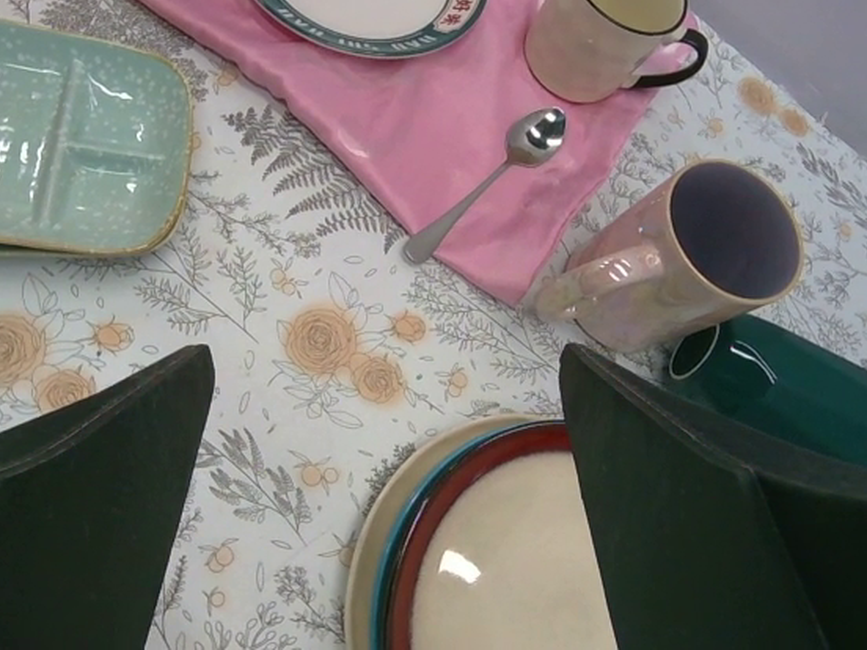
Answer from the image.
In top-left-origin pixel coordinates, would checking whether the y of the dark green mug located at x=746, y=368 exceeds the y of the pink mug located at x=709, y=250 return true? -> Yes
If a horizontal line sweeps up the photo from its bottom edge, which would it touch first, the pink mug located at x=709, y=250 or the dark green mug located at x=746, y=368? -> The dark green mug
If the dark green mug located at x=746, y=368 is the target, is a rightward correction in the camera view the wrong move? -> No
